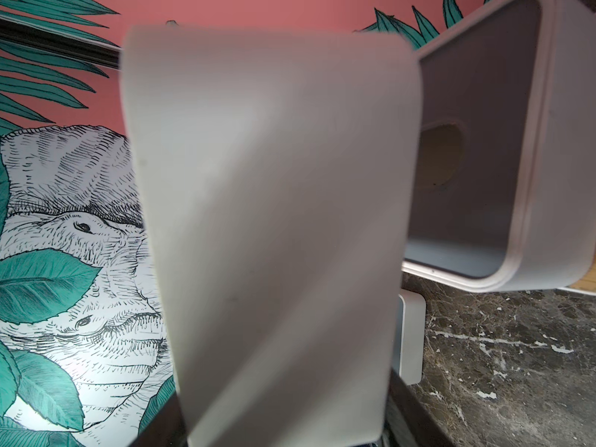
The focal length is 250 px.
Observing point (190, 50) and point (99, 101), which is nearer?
point (190, 50)

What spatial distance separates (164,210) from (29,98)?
2.724 ft

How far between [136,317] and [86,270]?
0.166m

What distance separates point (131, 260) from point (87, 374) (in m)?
0.292

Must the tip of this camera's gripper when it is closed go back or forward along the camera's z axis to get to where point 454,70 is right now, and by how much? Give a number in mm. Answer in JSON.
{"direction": "forward", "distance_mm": 42}

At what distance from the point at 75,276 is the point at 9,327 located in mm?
164

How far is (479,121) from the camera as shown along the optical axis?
0.120 meters

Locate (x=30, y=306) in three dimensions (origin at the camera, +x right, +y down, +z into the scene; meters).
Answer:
(-0.638, 0.183, 0.566)

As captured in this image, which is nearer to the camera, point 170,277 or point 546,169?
point 170,277

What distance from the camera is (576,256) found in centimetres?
11.9

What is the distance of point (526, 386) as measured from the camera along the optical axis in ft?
1.215

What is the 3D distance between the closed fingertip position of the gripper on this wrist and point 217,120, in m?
0.085

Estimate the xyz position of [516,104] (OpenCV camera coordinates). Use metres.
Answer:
(0.088, -0.045, 0.106)

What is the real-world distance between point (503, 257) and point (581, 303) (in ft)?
1.199

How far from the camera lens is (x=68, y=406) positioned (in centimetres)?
60.2

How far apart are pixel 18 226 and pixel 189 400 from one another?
0.791m

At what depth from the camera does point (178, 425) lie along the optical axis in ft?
0.240

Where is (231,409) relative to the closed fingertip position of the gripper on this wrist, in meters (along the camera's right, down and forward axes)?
(-0.016, -0.004, -0.025)

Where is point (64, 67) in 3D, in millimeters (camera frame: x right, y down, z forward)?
(-564, -351, 590)

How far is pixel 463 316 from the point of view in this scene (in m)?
0.459

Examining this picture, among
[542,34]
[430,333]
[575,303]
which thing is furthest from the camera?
[430,333]

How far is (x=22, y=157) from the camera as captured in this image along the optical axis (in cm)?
55.8

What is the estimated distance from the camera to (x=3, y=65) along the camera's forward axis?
0.547 m

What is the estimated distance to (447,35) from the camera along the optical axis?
14.1 cm

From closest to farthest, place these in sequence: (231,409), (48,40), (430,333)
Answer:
(231,409), (430,333), (48,40)

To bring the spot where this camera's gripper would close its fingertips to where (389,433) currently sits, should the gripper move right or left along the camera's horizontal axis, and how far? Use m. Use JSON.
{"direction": "right", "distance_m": 0.033}

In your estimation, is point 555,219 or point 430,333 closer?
point 555,219
